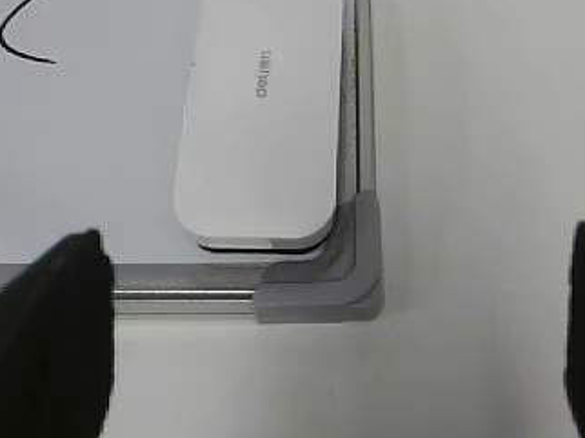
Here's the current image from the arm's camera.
Input: How far is the eraser at column 264, row 104 from the end effector fingertips, in cm? Format: JSON
Output: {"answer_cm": 24.1}
Input: Relative to my fingertips, how far to the side is the grey corner cap at column 340, row 277, in cm? Format: JSON Count right as positive.
Output: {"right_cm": 0.4}
Input: What distance along the pointing axis separates the jaws from the grey corner cap at column 340, row 277, in cm? Format: JSON
Output: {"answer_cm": 17.8}
